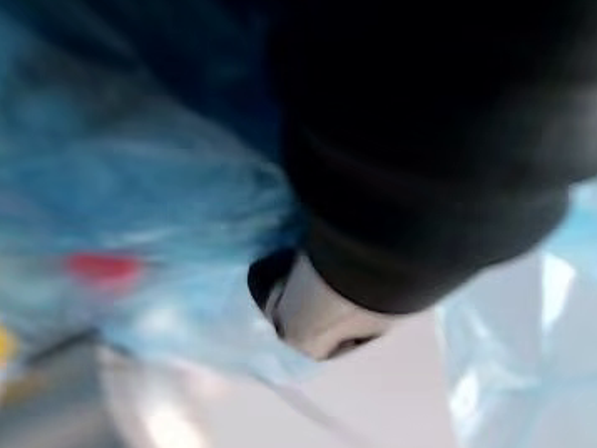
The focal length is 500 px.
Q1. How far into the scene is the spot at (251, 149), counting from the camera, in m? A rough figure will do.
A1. 0.09 meters

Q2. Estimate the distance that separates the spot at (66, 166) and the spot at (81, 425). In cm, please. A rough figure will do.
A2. 14 centimeters

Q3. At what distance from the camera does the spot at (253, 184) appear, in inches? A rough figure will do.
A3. 4 inches

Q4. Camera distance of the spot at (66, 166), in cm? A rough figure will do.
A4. 9 centimeters

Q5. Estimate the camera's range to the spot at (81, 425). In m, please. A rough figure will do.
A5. 0.19 meters

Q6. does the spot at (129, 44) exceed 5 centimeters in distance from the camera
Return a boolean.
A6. true

